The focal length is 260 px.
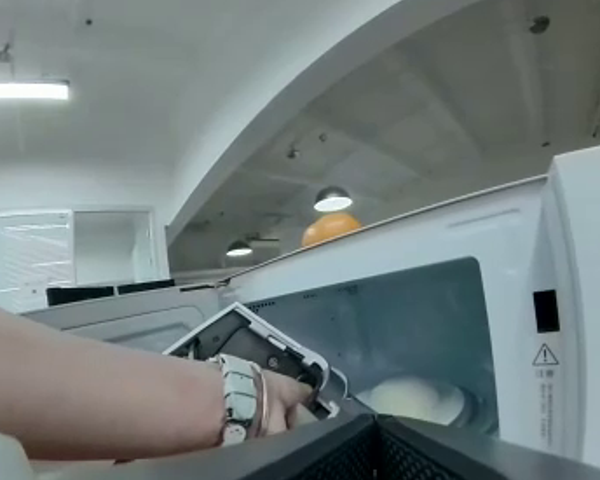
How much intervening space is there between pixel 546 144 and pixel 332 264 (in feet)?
20.635

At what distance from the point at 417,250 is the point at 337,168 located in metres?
4.930

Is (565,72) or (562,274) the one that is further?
(565,72)

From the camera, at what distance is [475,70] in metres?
2.705

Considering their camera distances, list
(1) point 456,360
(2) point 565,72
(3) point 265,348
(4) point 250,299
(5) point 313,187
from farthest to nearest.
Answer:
(5) point 313,187 → (2) point 565,72 → (1) point 456,360 → (4) point 250,299 → (3) point 265,348

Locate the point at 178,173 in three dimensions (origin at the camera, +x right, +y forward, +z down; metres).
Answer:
(-1.421, 3.162, -0.784)

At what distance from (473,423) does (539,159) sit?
612.5cm

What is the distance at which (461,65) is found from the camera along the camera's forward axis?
266.8cm

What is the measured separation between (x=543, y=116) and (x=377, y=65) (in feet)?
10.453

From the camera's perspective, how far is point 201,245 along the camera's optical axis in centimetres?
605.4

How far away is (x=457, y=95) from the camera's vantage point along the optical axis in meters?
3.181

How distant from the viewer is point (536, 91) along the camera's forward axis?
276.3 cm

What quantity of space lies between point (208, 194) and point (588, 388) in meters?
2.928

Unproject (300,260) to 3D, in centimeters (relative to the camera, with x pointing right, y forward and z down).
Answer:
(0.0, 22.9, 1.8)

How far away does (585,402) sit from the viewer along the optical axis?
0.175 ft

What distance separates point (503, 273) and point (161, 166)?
157.73 inches

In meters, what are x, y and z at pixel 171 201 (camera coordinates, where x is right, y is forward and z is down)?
(-1.584, 3.342, -0.495)

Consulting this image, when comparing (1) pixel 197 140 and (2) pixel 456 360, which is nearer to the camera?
(2) pixel 456 360

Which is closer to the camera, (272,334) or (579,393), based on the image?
(579,393)

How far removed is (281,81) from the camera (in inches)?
61.81

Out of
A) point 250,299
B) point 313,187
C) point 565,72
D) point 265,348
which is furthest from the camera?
point 313,187

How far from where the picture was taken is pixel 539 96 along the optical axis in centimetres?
283.4

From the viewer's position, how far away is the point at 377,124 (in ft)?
12.777
